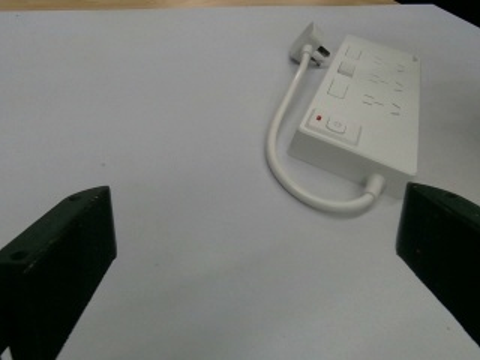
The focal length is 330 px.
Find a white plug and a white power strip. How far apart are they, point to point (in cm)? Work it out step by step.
White plug: pixel (311, 38), depth ≈ 33.2 cm
White power strip: pixel (356, 138), depth ≈ 23.2 cm
Difference in the image plane ≈ 11.6 cm
Depth difference = 33.2 − 23.2 = 10.0 cm
Straight-line distance = √(difference in the image plane² + depth difference²) = √(11.6² + 10.0²) = 15.3 cm
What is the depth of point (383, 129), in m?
0.247
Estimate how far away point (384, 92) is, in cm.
28.8
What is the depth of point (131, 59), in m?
0.310
